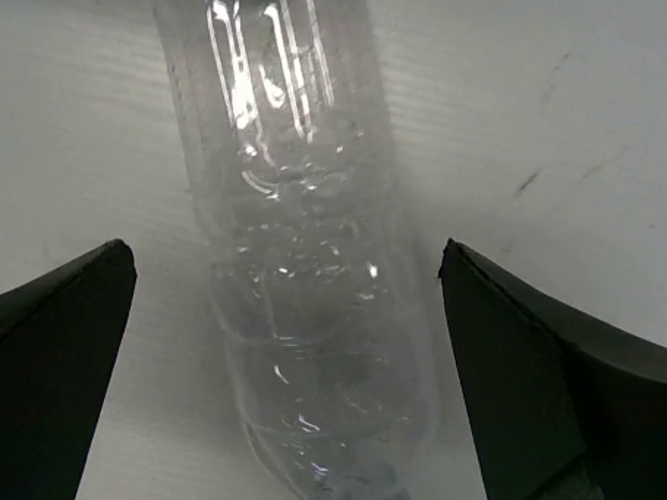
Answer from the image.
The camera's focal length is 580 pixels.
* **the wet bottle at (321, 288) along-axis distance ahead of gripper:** 1 inch.
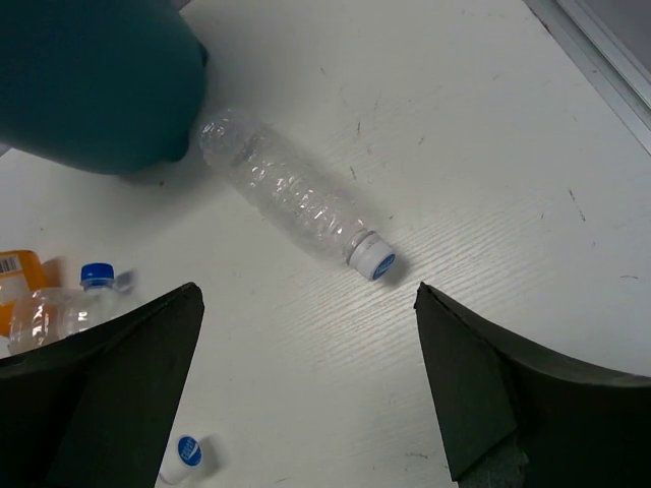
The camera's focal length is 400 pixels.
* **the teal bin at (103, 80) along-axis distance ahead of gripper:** 9 inches.
